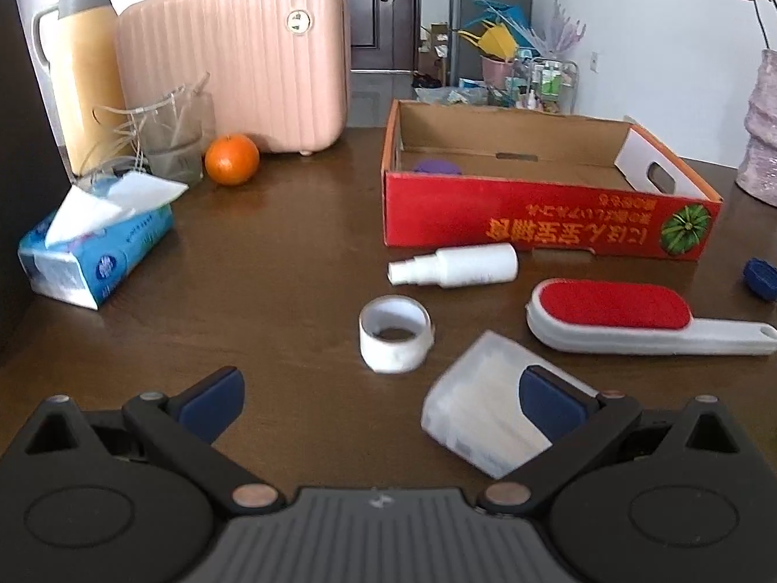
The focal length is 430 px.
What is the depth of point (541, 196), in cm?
32.8
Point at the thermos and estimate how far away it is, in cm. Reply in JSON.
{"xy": [85, 69], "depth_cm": 45.3}
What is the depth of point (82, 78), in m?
0.46
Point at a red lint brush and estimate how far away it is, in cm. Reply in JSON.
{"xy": [640, 321], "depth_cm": 25.2}
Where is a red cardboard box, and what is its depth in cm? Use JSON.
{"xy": [548, 220], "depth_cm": 34.2}
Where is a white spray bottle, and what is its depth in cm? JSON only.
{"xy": [455, 267], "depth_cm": 31.4}
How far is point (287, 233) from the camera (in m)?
0.39
